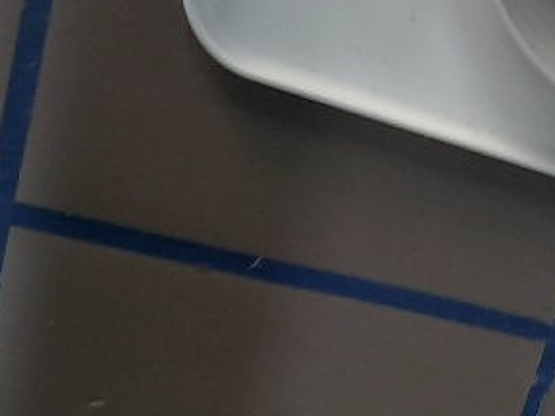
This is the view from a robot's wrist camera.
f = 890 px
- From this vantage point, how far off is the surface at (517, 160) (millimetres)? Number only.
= 392
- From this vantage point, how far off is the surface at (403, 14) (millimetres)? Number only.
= 393
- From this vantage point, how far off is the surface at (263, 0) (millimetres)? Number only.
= 387
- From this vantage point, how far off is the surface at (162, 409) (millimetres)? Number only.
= 423
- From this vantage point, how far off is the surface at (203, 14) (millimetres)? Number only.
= 376
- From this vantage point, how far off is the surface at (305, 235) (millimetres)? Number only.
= 412
